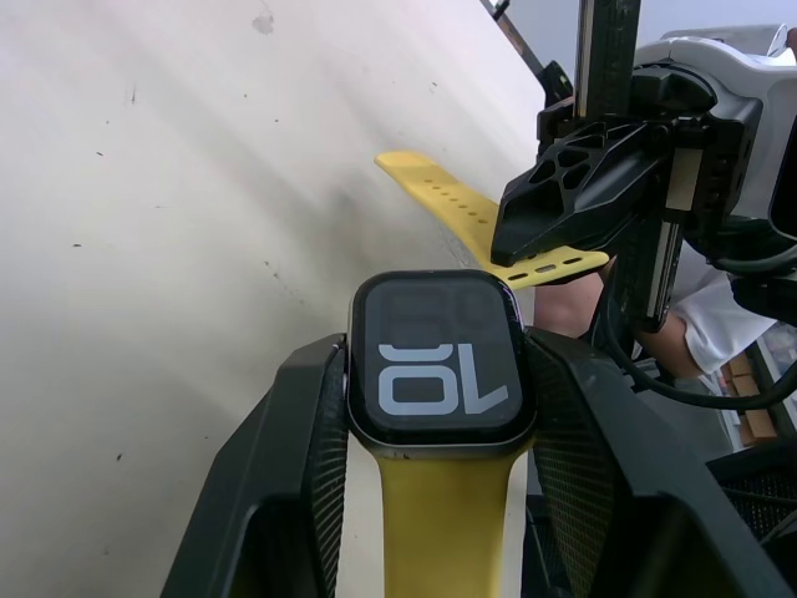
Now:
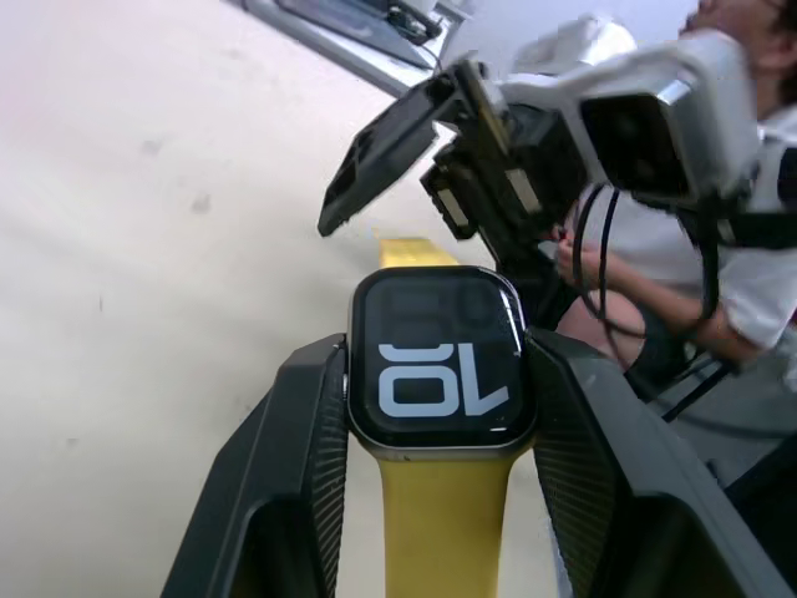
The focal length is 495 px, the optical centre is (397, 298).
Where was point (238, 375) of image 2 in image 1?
[257, 216]
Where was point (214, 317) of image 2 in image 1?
[242, 136]
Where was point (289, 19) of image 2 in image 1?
out of view
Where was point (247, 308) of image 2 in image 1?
[280, 139]
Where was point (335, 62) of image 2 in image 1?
out of view
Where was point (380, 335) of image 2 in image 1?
moved
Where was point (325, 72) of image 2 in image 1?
out of view
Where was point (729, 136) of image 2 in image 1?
out of view
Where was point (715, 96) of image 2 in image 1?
out of view
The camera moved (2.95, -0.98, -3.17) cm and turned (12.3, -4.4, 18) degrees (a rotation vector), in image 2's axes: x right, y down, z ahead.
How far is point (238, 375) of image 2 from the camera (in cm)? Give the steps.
Same point in image 1: (257, 216)
Lens distortion: small
Without the rotation = (257, 216) rotated by (-12.3, 4.4, -18) degrees = (296, 362)
Parallax in x = 296 - 238 = 58 px
Pixels from centre = 296 - 397 = -101 px
Depth = (focal length * move right - pixels from centre * move ahead) / parallax = (495 * 2.95 - (-101) * (-3.17)) / 58 = (1460.25 - 320.17) / 58 = 1140.08 / 58 = 19.7 cm
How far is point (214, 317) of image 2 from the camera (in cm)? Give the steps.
Same point in image 1: (242, 136)
Lens distortion: small
Without the rotation = (242, 136) rotated by (-12.3, 4.4, -18) degrees = (263, 294)
Parallax in x = 263 - 214 = 49 px
Pixels from centre = 263 - 397 = -134 px
Depth = (focal length * move right - pixels from centre * move ahead) / parallax = (495 * 2.95 - (-134) * (-3.17)) / 49 = (1460.25 - 424.78) / 49 = 1035.47 / 49 = 21.1 cm
